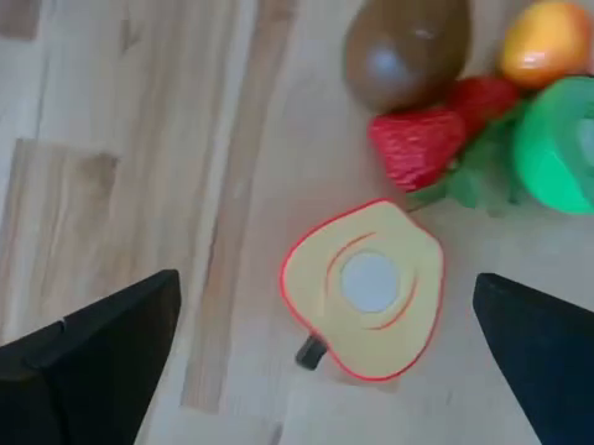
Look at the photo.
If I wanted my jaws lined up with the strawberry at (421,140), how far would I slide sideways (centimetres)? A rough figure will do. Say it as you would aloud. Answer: four centimetres right
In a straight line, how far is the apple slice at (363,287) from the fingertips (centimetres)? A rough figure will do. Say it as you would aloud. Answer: three centimetres
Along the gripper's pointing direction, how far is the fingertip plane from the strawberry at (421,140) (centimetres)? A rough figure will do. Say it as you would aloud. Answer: four centimetres
